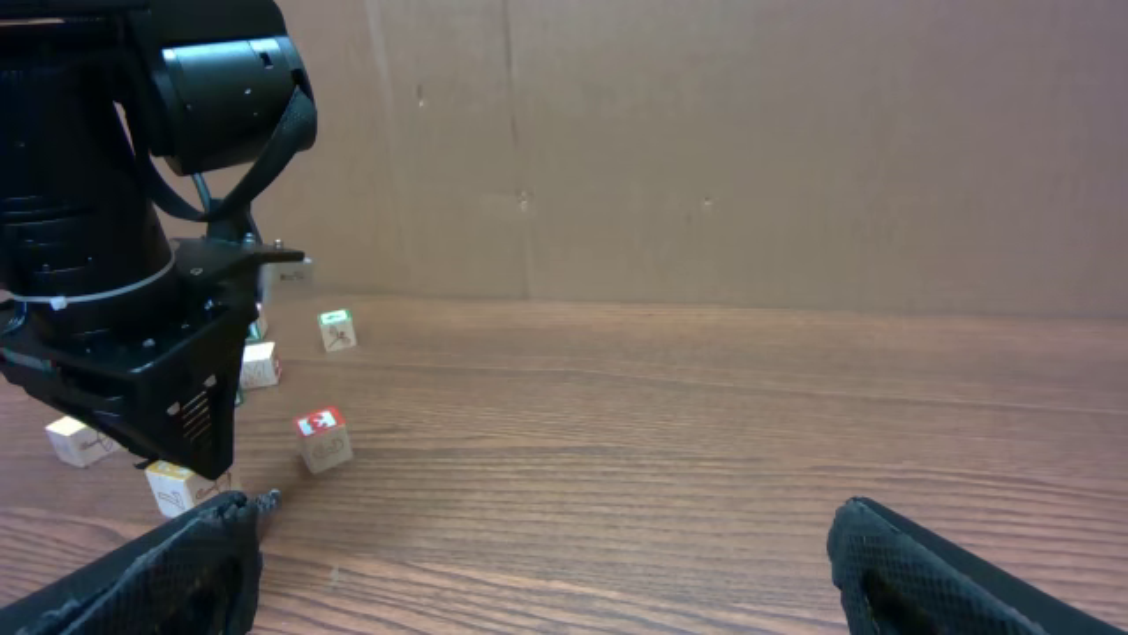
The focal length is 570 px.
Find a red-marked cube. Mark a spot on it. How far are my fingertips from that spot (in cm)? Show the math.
Where the fingertips would meet: at (557, 525), depth ≈ 9.5 cm
Red-marked cube: at (323, 434), depth ≈ 39.3 cm
Ahead = object depth - fingertip depth = 39.3 - 9.5 = 29.8 cm
Right of the fingertips ≈ -16.2 cm
Down from the fingertips ≈ 4.7 cm
Total distance = sqrt(ahead^2 + right^2 + down^2) = sqrt(29.8^2 + (-16.2)^2 + 4.7^2) = 34.2 cm
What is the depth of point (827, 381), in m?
0.470
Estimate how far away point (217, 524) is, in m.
0.079
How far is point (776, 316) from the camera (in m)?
0.585
